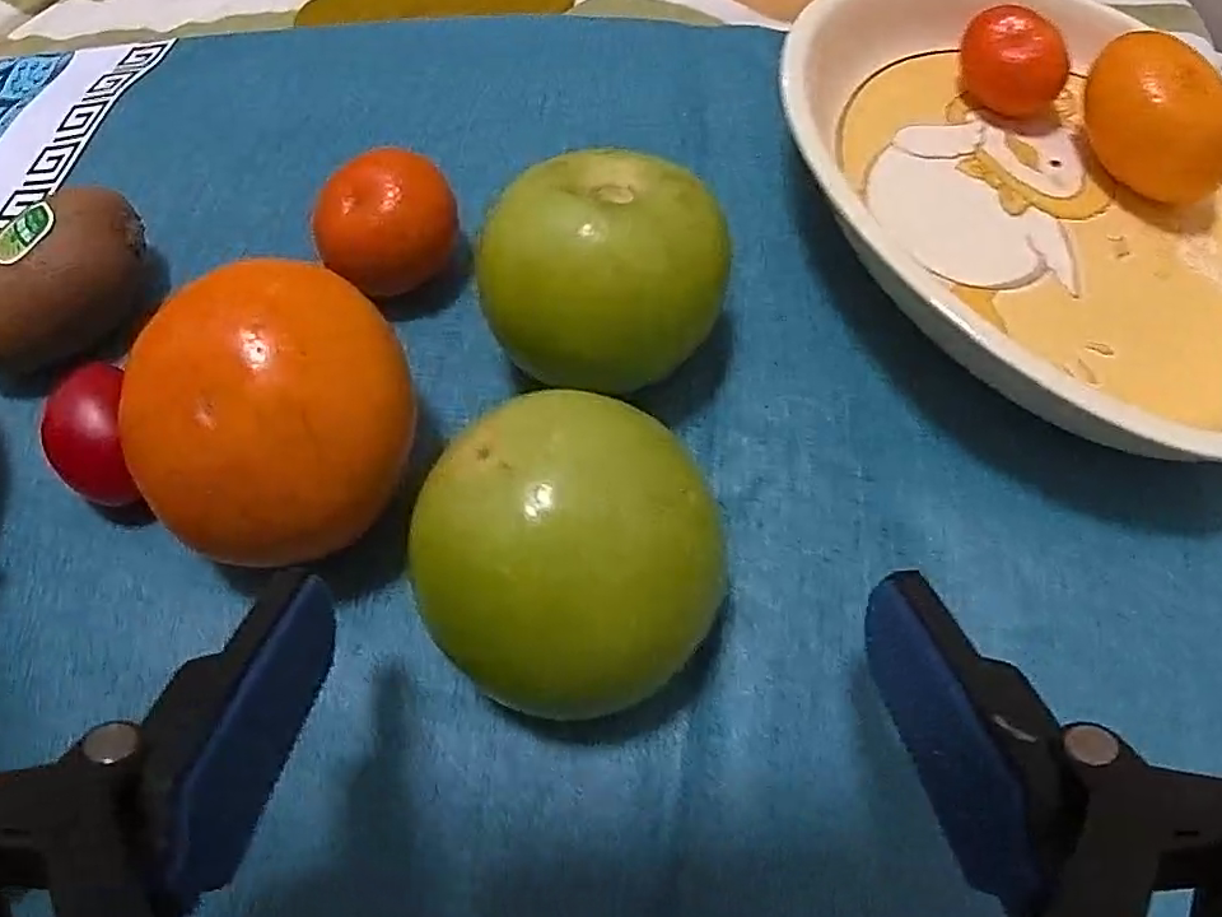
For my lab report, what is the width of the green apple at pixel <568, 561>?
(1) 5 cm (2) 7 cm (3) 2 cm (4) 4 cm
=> (1)
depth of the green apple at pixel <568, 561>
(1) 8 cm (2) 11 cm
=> (2)
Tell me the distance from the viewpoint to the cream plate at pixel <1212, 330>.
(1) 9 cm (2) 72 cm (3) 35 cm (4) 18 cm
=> (4)
